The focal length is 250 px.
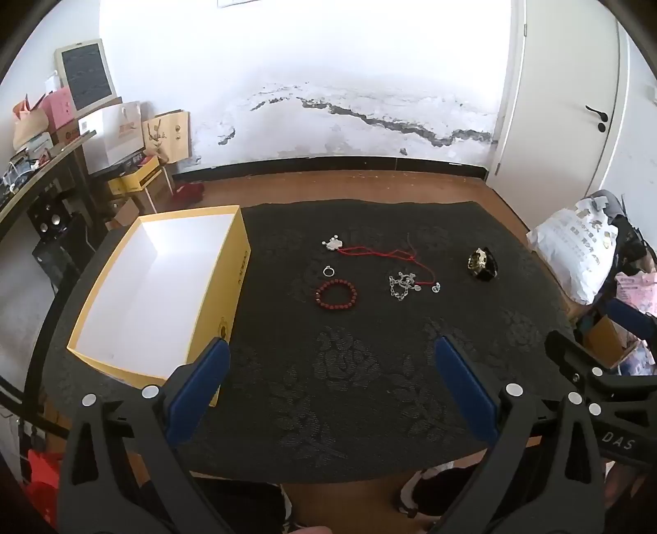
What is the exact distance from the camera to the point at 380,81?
1.255m

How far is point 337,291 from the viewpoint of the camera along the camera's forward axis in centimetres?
42.2

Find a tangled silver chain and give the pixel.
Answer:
(400, 286)

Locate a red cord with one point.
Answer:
(334, 245)

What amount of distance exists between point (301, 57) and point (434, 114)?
0.966 meters

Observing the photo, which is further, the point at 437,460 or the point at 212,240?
the point at 212,240

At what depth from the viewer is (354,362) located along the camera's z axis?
1.099 feet

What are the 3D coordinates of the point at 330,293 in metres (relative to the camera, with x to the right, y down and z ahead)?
(0.001, 0.046, 0.419)

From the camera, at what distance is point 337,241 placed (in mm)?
503

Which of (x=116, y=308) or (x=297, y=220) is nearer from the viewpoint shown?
(x=116, y=308)

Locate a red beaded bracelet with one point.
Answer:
(336,294)

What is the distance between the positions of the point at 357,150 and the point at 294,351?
1.578m

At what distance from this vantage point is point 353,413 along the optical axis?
0.286 metres

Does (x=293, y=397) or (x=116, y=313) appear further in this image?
(x=116, y=313)

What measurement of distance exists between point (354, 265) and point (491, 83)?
188.0 cm

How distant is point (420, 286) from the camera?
430mm

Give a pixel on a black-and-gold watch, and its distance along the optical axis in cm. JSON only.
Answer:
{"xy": [483, 264], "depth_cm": 41.8}

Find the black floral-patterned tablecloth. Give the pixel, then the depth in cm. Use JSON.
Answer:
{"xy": [349, 370], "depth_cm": 32.7}

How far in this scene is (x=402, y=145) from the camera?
5.203 ft

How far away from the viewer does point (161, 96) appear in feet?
3.636

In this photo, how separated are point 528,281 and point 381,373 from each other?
0.405 m

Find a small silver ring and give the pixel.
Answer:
(329, 270)

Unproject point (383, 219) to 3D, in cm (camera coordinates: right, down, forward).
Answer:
(12.2, -10.7, 56.2)
